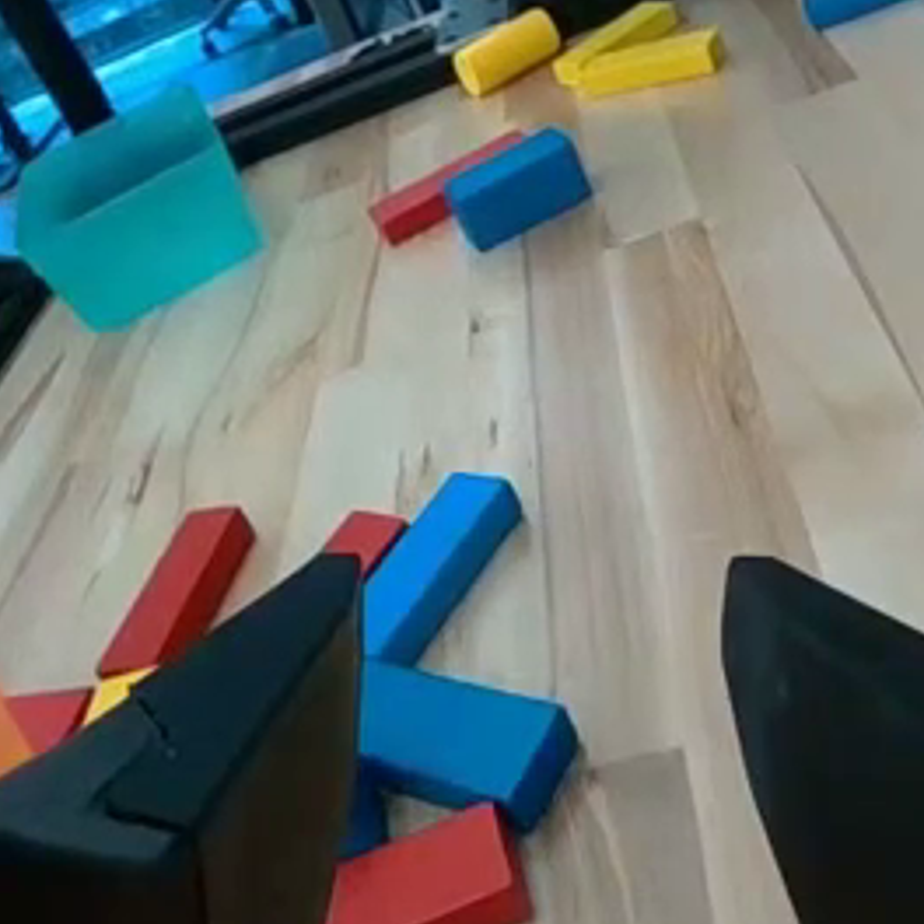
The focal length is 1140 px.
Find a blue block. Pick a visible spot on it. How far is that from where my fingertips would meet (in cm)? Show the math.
Where the fingertips would meet: pixel (552, 612), depth ≈ 11.0 cm
Blue block: pixel (463, 747), depth ≈ 28.5 cm
Forward = object depth − fingertip depth = 28.5 − 11.0 = 17.5 cm
Right of the fingertips ≈ -0.6 cm
Down from the fingertips ≈ 6.5 cm
Straight-line distance = √(forward² + right² + down²) = √(17.5² + (-0.6)² + 6.5²) = 18.7 cm
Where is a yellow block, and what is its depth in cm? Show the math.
Pixel: (673, 57)
Opposite edges: (578, 80), (721, 48)
Apparent size = √((721 − 578)² + (80 − 48)²) = 147 px
True size ≈ 8.2 cm
Depth = focal length × true size ÷ apparent size = 1140 × 8.2 ÷ 147 = 63.6 cm
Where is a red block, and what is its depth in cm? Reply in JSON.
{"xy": [176, 607], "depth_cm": 38.4}
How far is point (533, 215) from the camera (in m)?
0.532
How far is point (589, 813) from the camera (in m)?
0.272
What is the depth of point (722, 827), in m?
0.255
